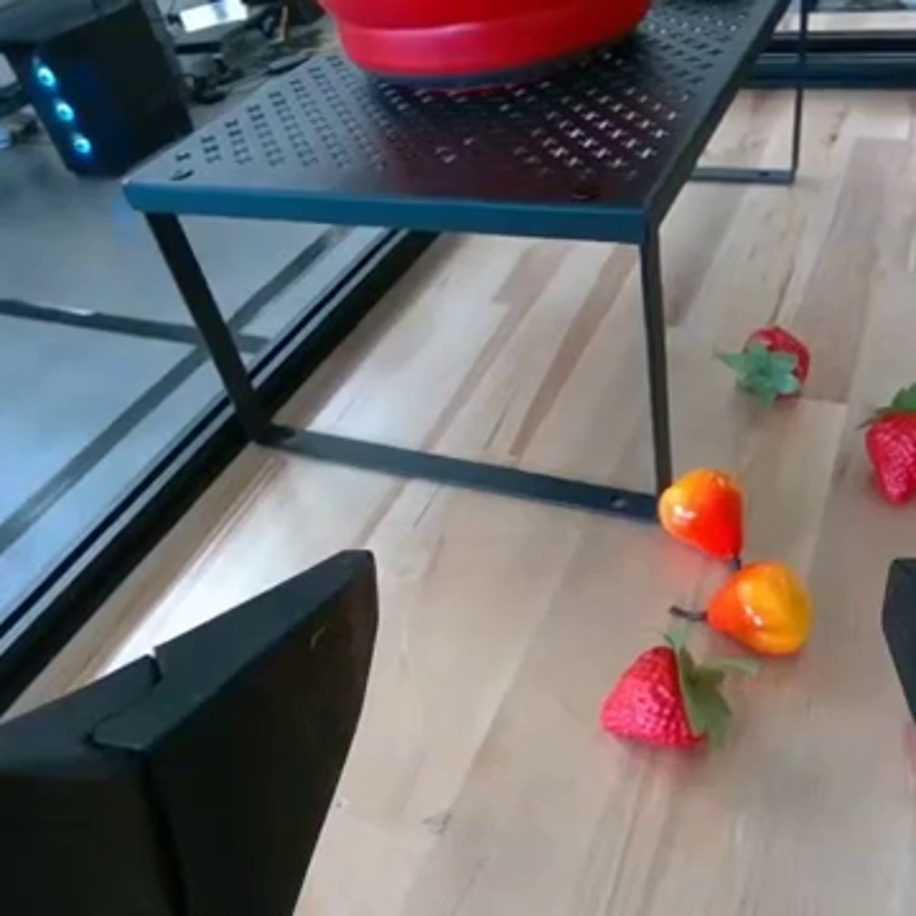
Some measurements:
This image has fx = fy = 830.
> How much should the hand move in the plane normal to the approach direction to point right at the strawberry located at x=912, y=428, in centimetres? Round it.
right by 12, down by 4
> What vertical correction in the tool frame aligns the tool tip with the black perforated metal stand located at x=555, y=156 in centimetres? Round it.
up by 6
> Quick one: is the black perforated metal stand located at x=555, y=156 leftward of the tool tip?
Yes
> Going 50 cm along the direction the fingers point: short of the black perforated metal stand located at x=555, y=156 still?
No
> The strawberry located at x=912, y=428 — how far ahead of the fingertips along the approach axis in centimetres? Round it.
21
